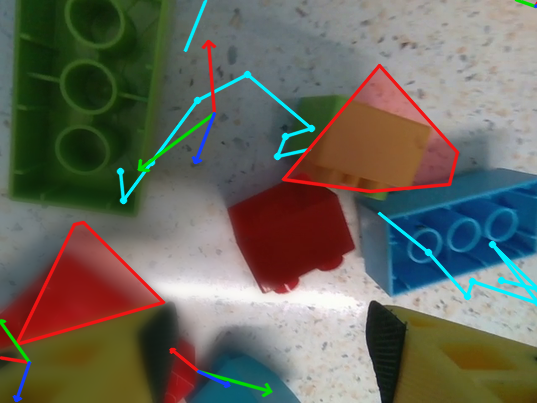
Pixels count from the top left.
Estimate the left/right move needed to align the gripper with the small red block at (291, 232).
0.2 inches to the right
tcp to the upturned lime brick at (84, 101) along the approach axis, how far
0.9 inches
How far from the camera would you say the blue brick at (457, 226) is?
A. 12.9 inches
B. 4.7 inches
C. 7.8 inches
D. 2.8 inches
B
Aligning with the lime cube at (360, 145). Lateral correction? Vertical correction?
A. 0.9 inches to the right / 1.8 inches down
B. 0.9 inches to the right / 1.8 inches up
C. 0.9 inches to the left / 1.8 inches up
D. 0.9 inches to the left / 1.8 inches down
B
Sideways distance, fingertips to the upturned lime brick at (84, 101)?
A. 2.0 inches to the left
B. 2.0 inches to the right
A
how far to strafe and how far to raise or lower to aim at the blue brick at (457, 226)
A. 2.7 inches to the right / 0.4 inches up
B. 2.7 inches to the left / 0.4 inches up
A
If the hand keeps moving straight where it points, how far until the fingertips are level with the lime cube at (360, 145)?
0.8 inches
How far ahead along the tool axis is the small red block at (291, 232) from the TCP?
0.4 inches
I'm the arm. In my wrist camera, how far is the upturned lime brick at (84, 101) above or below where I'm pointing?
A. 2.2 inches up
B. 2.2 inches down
A
